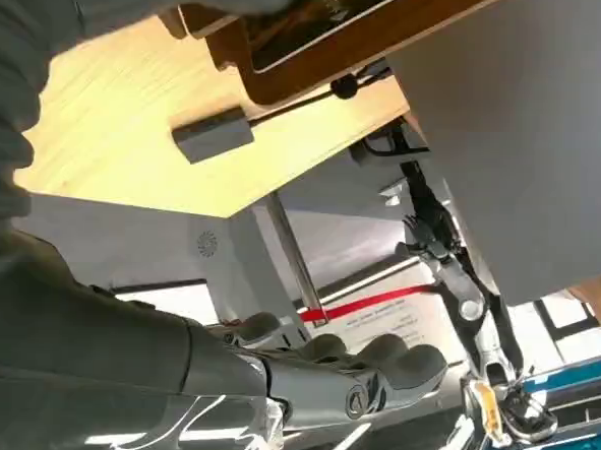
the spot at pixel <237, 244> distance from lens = 59 in
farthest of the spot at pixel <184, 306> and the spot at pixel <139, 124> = the spot at pixel <184, 306>
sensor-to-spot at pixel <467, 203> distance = 13 in
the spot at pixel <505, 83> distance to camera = 13 in
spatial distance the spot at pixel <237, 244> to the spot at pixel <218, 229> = 3 in
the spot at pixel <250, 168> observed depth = 21 in
